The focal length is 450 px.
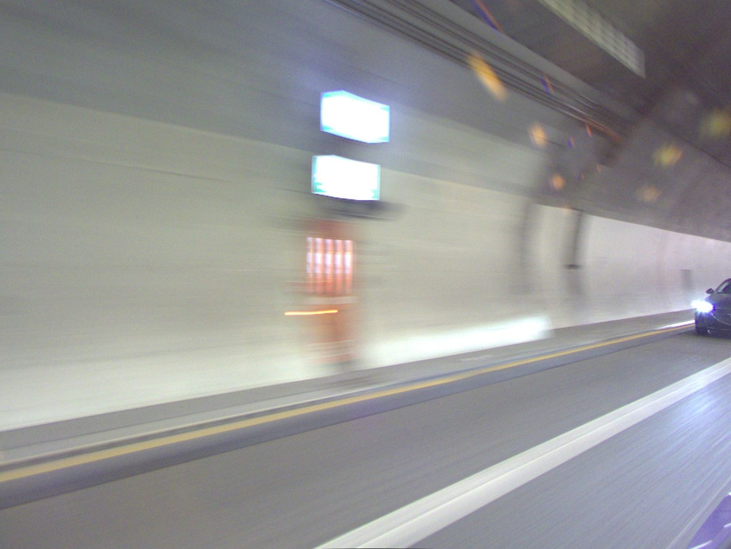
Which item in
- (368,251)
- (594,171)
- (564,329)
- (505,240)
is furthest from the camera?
(594,171)

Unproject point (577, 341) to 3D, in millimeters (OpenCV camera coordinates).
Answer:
(4352, 1332, 9193)

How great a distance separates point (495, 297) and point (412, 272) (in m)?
2.30

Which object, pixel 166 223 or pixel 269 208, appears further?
pixel 269 208

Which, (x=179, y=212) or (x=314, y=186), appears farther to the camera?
(x=314, y=186)

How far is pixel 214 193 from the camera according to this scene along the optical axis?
5544 mm

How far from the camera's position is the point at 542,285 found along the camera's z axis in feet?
36.7

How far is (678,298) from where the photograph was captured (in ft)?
55.9

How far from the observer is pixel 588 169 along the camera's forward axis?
1146 cm

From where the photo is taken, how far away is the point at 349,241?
6.86 meters

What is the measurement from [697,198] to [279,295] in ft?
57.8

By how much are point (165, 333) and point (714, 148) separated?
17217 millimetres

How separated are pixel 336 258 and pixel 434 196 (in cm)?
229

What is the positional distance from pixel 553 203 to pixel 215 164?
28.2 ft

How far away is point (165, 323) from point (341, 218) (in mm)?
2790

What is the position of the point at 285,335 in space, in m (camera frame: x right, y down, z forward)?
(-1.04, 0.76, 5.99)

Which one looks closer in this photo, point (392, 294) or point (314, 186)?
point (314, 186)

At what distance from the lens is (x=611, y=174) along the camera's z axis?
40.4ft

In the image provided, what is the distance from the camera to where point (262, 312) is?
5.87 metres

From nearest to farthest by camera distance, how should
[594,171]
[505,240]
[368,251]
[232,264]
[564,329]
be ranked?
[232,264] < [368,251] < [505,240] < [564,329] < [594,171]

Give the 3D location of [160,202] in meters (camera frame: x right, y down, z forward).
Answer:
(-2.31, -0.78, 5.19)

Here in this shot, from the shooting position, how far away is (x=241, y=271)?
5760 millimetres

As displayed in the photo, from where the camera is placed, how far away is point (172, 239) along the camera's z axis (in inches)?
208
